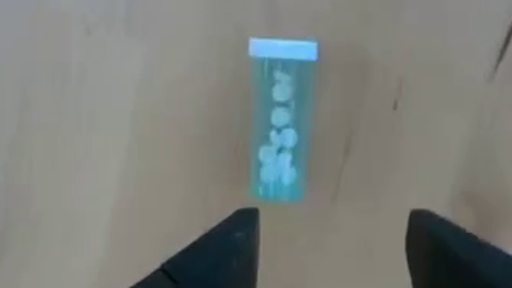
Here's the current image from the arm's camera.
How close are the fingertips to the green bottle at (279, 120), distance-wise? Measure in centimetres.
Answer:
Distance is 9.6 centimeters.
